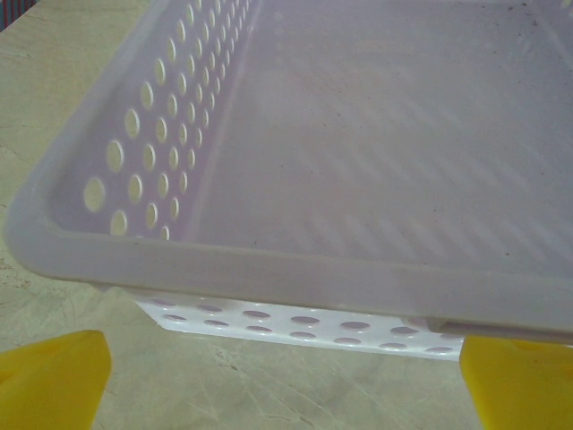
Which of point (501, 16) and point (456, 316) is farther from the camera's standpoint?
point (501, 16)

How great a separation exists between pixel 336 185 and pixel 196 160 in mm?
72

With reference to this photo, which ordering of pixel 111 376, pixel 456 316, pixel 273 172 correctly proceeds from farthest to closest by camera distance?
1. pixel 273 172
2. pixel 111 376
3. pixel 456 316

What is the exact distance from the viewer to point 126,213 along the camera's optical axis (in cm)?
11.0

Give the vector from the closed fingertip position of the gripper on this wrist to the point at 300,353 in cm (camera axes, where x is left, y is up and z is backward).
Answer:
(-0.7, -1.8, -4.4)

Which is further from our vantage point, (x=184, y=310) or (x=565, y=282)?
(x=184, y=310)

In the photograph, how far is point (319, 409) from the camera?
12.5cm

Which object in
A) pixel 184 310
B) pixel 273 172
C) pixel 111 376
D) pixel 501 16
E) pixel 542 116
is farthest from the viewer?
pixel 501 16

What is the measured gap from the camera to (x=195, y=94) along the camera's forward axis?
167 millimetres

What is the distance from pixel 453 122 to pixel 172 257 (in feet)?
0.66

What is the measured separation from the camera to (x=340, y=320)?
0.10m

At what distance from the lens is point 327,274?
0.07 meters

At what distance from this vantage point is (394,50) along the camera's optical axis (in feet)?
0.85

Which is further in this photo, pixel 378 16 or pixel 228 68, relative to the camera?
pixel 378 16

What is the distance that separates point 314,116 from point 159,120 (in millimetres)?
110

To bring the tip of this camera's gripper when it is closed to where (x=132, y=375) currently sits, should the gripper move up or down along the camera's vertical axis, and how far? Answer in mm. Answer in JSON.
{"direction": "down", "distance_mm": 26}

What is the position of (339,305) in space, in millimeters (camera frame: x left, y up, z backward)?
(-11, -16, -64)

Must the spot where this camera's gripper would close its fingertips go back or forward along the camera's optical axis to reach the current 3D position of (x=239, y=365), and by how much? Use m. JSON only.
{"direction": "forward", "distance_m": 0.042}

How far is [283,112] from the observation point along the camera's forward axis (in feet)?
0.71

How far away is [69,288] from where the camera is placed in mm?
154

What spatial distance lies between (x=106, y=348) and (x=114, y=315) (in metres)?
0.06

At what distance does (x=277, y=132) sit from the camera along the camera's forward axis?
207 mm

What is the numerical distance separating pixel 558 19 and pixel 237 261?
335 mm

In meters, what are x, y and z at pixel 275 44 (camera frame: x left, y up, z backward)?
(0.005, 0.130, -0.264)

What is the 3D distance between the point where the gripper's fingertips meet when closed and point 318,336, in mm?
33

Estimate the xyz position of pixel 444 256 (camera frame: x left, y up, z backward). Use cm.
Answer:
(-7.4, -1.8, -15.8)

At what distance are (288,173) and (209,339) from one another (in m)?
0.09
